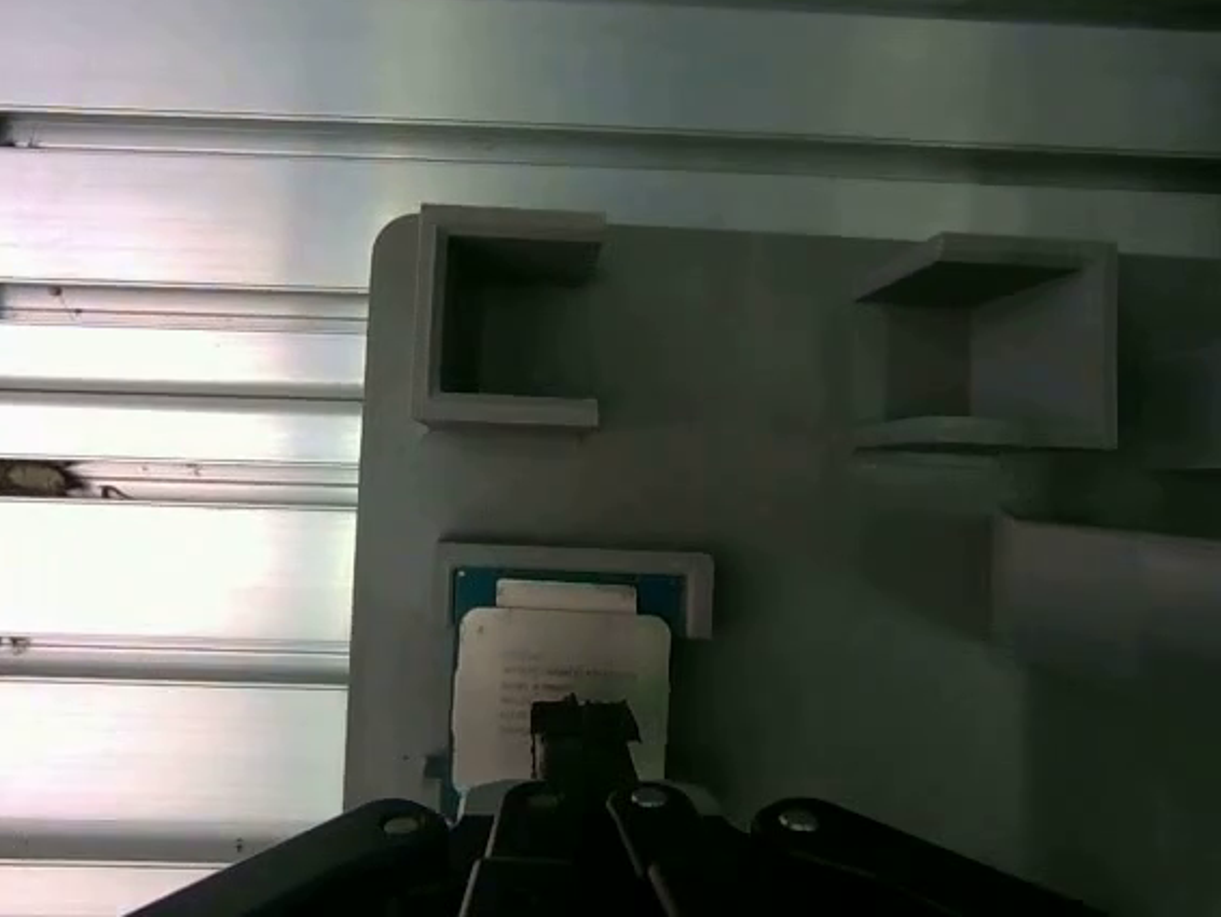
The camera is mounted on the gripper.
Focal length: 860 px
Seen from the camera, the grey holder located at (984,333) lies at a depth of 18.5 centimetres.
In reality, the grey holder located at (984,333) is 5.0 centimetres wide.
